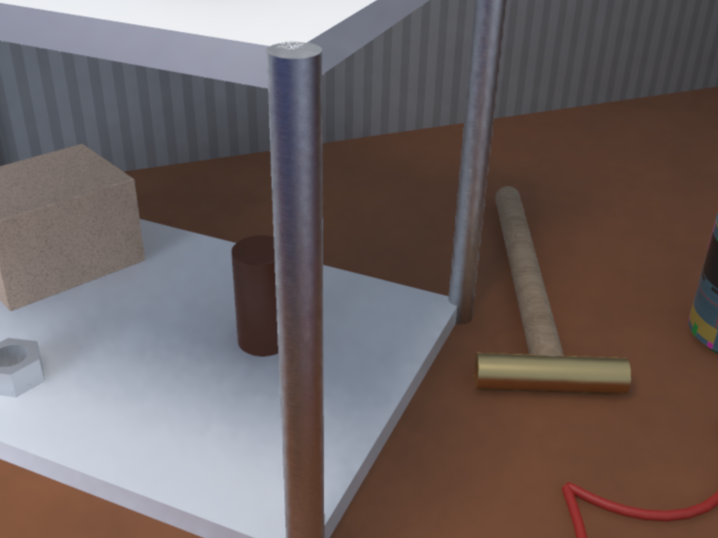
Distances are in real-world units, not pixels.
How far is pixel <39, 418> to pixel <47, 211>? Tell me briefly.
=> 17.2 cm
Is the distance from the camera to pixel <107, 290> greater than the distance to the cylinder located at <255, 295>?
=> yes
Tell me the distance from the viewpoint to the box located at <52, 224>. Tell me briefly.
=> The camera is 67.0 cm from the box located at <52, 224>.
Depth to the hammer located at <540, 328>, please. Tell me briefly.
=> I'd say 65.8 cm.
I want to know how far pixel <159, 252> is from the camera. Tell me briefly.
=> It's 75.8 cm away.
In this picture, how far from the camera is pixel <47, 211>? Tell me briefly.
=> Looks like 66.2 cm.
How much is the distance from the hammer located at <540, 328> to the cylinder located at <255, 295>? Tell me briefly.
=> About 22.2 cm, straight-line.
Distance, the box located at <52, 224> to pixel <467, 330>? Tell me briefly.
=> Roughly 34.1 cm.
